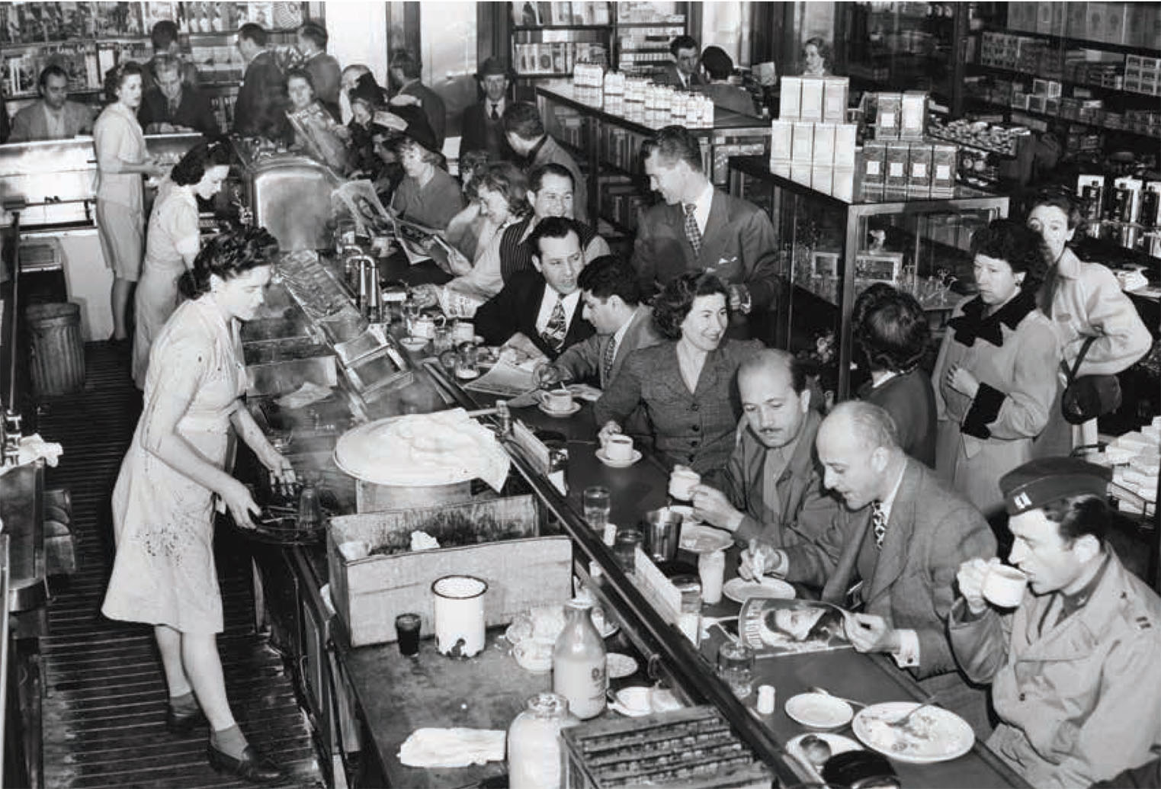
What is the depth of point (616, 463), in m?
4.324
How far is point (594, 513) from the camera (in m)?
3.562
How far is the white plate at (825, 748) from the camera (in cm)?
269.5
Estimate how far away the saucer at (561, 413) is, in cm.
489.8
